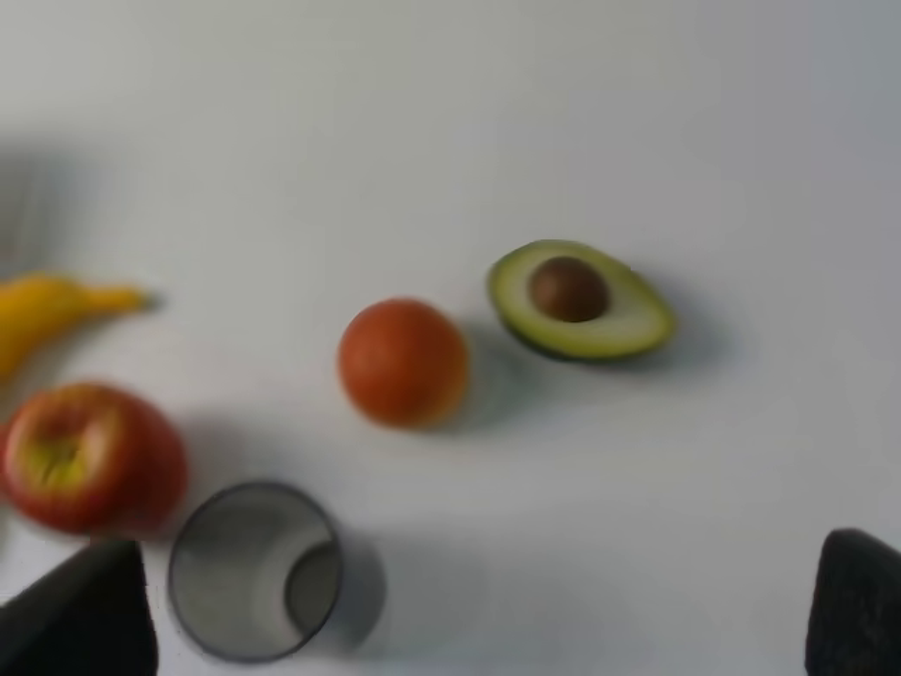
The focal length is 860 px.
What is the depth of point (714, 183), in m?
0.47
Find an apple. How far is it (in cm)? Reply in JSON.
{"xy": [92, 458], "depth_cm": 37.2}
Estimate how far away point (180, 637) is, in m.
0.41
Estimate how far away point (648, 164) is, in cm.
47.4
